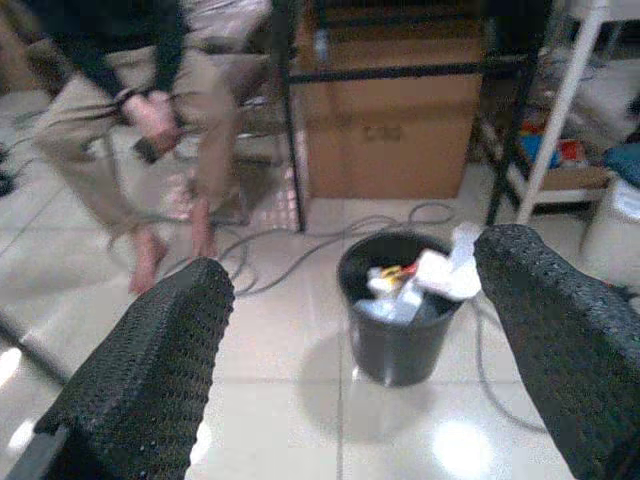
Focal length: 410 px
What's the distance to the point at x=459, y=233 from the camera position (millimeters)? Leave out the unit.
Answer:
794
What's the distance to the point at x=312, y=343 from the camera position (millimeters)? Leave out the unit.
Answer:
963
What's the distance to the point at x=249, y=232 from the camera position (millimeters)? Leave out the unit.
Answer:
1264
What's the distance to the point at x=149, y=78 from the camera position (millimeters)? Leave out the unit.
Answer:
1065
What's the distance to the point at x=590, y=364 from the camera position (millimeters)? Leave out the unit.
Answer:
61
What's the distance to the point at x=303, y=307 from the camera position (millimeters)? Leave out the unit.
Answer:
1039
